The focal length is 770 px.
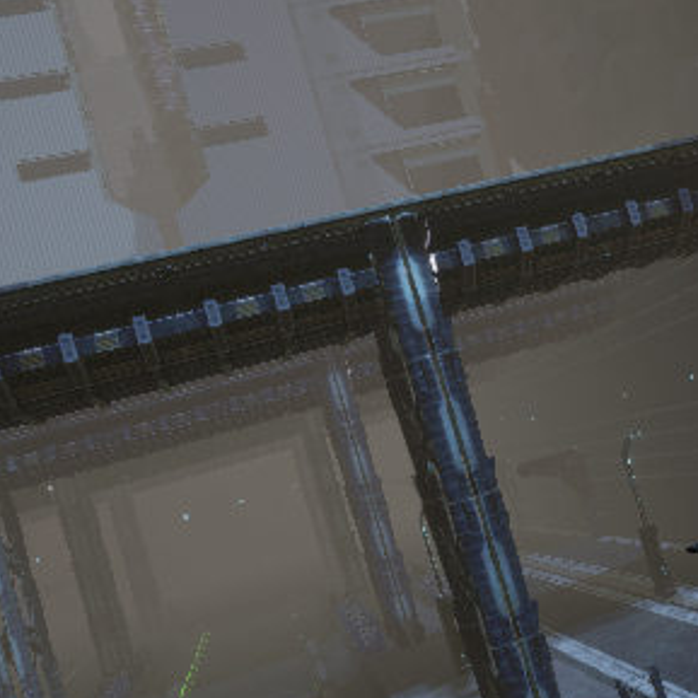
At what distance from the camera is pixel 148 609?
58.8 metres

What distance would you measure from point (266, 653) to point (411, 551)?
17365 mm

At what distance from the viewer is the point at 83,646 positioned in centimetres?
6077

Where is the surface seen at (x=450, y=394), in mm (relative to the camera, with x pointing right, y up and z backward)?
(2123, -979, -15578)

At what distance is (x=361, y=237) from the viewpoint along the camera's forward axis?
1577cm

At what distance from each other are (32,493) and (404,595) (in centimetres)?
2336

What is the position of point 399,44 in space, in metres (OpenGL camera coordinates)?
(4.31, 23.61, -62.28)

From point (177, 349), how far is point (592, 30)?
4545 cm

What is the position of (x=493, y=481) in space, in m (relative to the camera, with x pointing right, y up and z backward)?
(2.99, -2.74, -15.34)

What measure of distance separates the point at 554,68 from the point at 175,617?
174 feet

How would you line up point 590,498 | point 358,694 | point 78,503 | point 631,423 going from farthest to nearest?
1. point 78,503
2. point 590,498
3. point 631,423
4. point 358,694

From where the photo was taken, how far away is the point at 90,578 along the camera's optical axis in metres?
44.7

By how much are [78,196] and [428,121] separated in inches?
1039

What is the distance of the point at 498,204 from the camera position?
16.3 m

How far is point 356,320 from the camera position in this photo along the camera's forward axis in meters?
16.4

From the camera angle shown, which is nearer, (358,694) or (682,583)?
(682,583)

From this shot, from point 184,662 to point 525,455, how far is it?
2355cm

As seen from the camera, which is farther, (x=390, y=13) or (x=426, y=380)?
(x=390, y=13)

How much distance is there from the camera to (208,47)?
197 feet

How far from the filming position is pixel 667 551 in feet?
103

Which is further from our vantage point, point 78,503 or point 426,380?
point 78,503

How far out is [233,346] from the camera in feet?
52.0

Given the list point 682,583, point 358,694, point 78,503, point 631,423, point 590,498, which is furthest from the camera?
point 78,503
